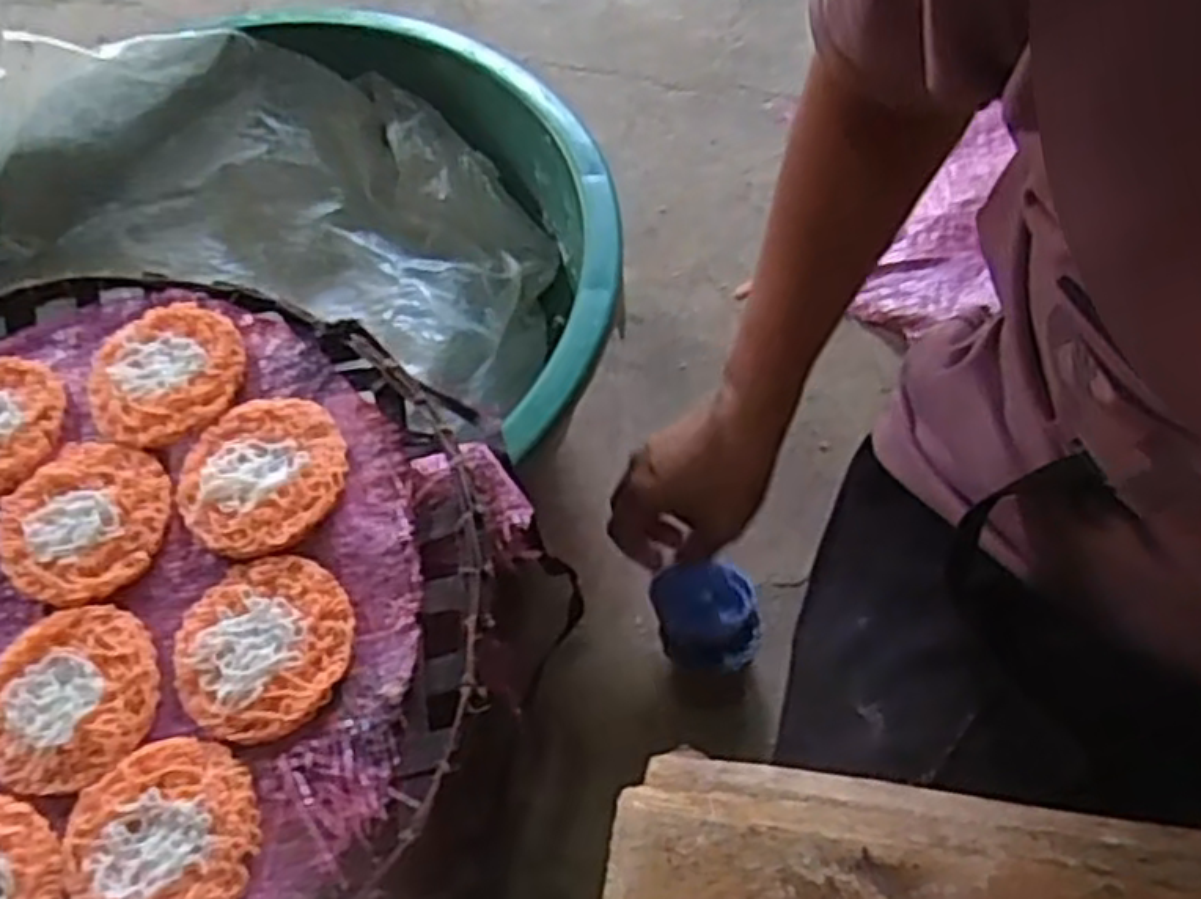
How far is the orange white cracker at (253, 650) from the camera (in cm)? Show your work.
Edges: (263, 558), (263, 743)
True size ≈ 8.1 cm
Size in the image = 743 - 558 = 185 px
Focal length ≈ 1030 px
Depth = focal length × true size / size in the image = 1030 × 8.1 / 185 = 45.1 cm
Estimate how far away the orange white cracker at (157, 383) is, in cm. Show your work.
Edges: (88, 377), (244, 377)
True size ≈ 7.9 cm
Size in the image = 244 - 88 = 156 px
Depth = focal length × true size / size in the image = 1030 × 7.9 / 156 = 52.2 cm
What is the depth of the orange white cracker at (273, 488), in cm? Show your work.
Edges: (178, 479), (345, 479)
True size ≈ 7.9 cm
Size in the image = 345 - 178 = 167 px
Depth = focal length × true size / size in the image = 1030 × 7.9 / 167 = 48.7 cm
